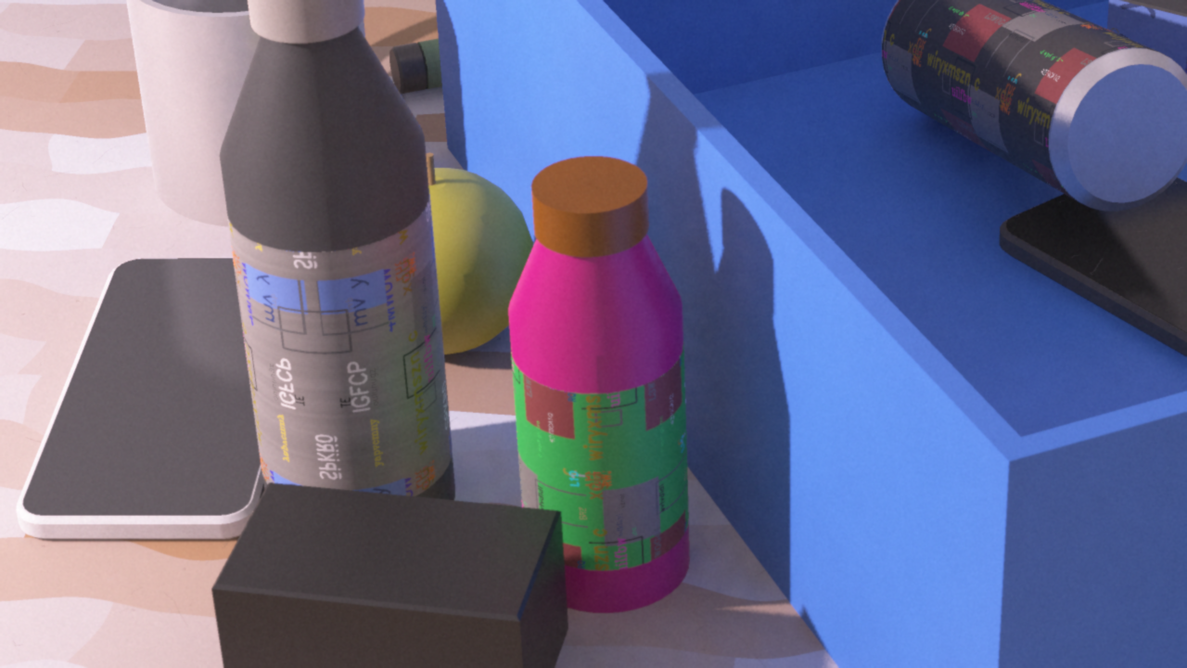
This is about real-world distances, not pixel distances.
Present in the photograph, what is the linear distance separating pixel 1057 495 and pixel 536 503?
0.582 feet

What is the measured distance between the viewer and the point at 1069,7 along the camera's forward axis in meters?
1.02

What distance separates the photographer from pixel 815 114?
0.95 metres

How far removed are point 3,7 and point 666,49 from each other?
0.949 feet

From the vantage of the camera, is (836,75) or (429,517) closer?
(429,517)

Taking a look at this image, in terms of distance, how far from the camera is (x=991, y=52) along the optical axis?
864 mm

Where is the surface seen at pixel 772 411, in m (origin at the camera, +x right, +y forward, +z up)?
(0.048, 0.701, -0.021)

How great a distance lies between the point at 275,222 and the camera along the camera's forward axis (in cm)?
69.4

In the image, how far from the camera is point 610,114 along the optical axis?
0.77m

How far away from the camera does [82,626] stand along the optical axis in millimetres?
728

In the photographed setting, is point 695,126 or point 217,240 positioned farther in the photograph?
point 217,240

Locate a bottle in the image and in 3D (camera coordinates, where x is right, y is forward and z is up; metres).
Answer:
(602, 386), at (0.002, 0.683, -0.014)

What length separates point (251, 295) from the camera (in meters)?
0.71

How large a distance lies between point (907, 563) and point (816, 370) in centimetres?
5.7

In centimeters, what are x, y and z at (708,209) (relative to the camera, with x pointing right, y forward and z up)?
(3.1, 71.1, 3.4)

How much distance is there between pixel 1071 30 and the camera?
2.777 feet

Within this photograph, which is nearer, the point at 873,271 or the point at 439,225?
the point at 439,225

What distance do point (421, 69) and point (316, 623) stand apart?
35.2 cm
